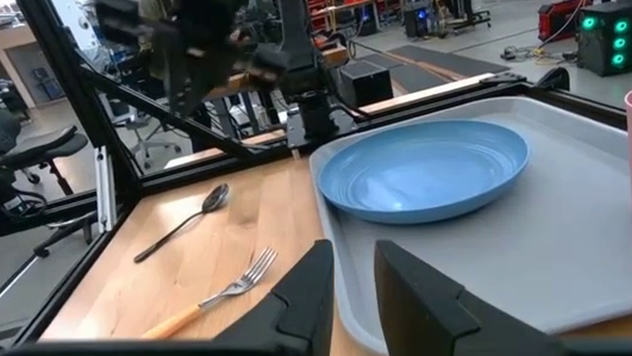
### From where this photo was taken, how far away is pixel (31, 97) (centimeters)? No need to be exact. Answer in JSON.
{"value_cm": 430}

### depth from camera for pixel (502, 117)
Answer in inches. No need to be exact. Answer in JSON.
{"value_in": 24}

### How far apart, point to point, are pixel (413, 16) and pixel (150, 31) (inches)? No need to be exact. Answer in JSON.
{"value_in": 201}

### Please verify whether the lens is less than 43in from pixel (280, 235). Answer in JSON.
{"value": true}

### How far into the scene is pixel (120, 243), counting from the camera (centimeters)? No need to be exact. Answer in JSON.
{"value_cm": 56}

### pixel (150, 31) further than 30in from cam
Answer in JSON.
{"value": false}

